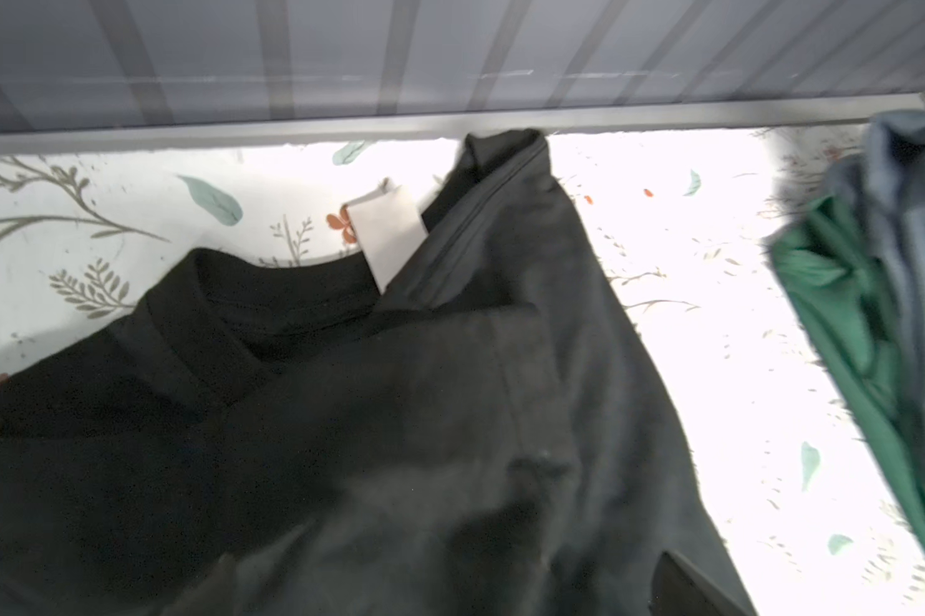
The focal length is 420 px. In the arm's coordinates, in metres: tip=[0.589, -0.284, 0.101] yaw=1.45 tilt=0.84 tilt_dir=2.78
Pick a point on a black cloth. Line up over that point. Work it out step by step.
Black cloth: at (352, 482)
Where the gripper would land: (392, 549)
Error right in the image: about -0.016 m
Error up in the image: about 0.021 m
Image right, in the arm's axes = (cos(yaw), sin(yaw)) = (cos(1.45), sin(1.45)) = (0.121, 0.993)
Image up, in the arm's axes = (-sin(yaw), cos(yaw)) = (-0.993, 0.121)
Move = error right * image right + error up * image up = -0.016 * (0.121, 0.993) + 0.021 * (-0.993, 0.121) = (-0.023, -0.013) m
New position = tip + move = (0.589, -0.284) + (-0.023, -0.013) = (0.566, -0.297) m
Length of the move = sqrt((-0.023)^2 + (-0.013)^2) = 0.026 m
Lined up before the move (within 0.02 m)? 0.026 >= 0.02, so no
